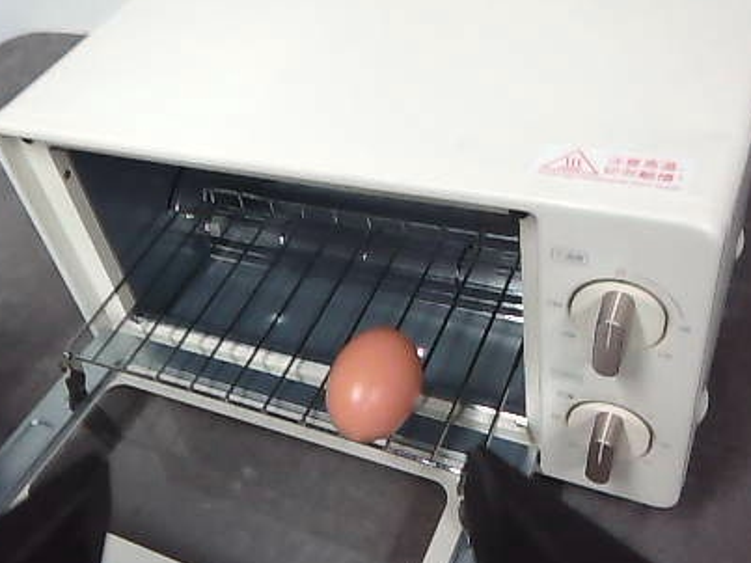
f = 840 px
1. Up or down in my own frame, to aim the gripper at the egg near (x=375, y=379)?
Down
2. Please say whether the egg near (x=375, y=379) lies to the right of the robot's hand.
Yep
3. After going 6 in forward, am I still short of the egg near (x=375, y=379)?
Yep
